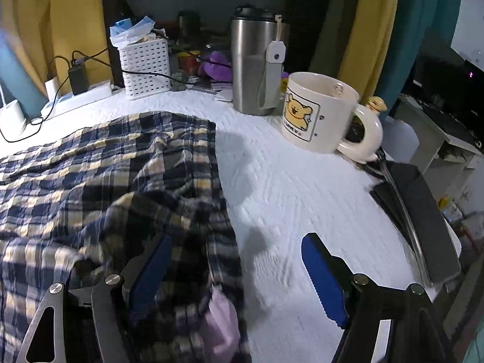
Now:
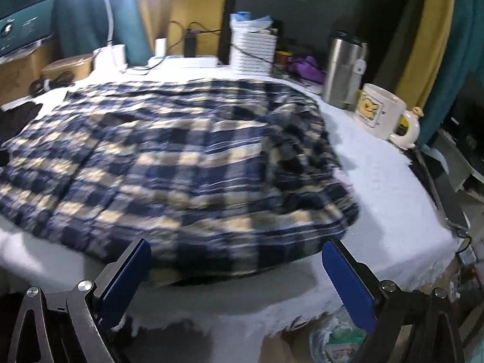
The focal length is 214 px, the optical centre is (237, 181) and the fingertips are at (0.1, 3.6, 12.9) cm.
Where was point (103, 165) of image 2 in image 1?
out of view
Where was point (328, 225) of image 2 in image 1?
out of view
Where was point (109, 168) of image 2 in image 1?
out of view
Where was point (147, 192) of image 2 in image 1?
[19, 344]
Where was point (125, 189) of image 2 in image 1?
[8, 338]
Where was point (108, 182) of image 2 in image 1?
out of view
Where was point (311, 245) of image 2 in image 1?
out of view
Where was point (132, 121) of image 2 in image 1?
out of view
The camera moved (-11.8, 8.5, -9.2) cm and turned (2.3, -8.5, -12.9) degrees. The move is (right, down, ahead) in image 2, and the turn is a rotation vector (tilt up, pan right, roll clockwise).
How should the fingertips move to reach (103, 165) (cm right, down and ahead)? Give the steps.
In image 1: out of view, so can't triangulate
Depth by eye ≈ 18.1 cm
Right of the camera ≈ -13.3 cm
Down from the camera ≈ -1.6 cm
Offset = (right, down, depth) - fingertips = (-13.3, -1.6, 18.1) - (0.1, 3.6, 12.9) = (-13.4, -5.2, 5.2) cm
Between the fingers? no
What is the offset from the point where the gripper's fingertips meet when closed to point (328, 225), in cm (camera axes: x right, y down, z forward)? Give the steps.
In image 1: out of view, so can't triangulate
Depth by eye ≈ 14.6 cm
Right of the camera ≈ 6.7 cm
Down from the camera ≈ 3.3 cm
Offset = (right, down, depth) - fingertips = (6.7, 3.3, 14.6) - (0.1, 3.6, 12.9) = (6.6, -0.3, 1.7) cm
Between the fingers? no
